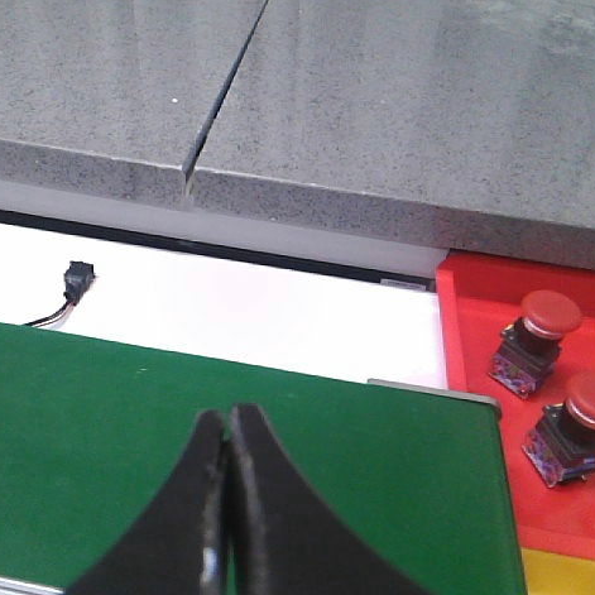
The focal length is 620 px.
A stop to keep the red button at [551, 311] from being shoved away by the gripper should go on which side of the red button at [551, 311], right or left, in the camera's view?
A) left B) right
Answer: B
Suppose two copies of the red button at [551, 311] slid sideways at the same speed in opposite directions. Which way, left or right, is the one that exits the photo first going?
A) left B) right
Answer: B
